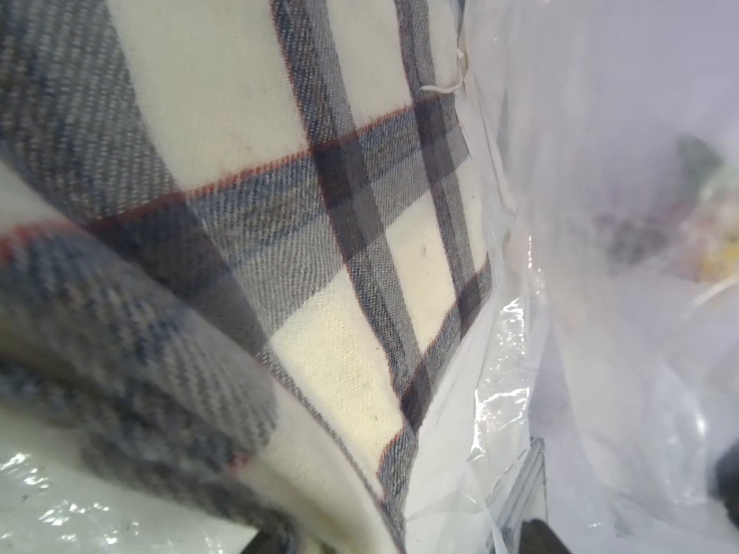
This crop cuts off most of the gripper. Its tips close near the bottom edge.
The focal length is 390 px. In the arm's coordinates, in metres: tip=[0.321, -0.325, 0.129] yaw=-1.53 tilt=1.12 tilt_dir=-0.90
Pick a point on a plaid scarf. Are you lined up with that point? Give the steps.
Plaid scarf: pixel (175, 250)
Where the gripper would land if lowered vertically: (222, 488)
Error right in the image ≈ -0.024 m
Error up in the image ≈ 0.073 m
Image right, in the arm's axes = (cos(yaw), sin(yaw)) = (cos(-1.53), sin(-1.53)) = (0.041, -0.999)
Image up, in the arm's axes = (-sin(yaw), cos(yaw)) = (0.999, 0.041)
Move = error right × image right + error up × image up = -0.024 × (0.041, -0.999) + 0.073 × (0.999, 0.041) = (0.072, 0.027) m
New position = tip + move = (0.321, -0.325) + (0.072, 0.027) = (0.393, -0.298) m
Length of the move = √(0.072² + 0.027²) = 0.077 m
Lined up (within 0.02 m)? 0.077 ≥ 0.02, so no
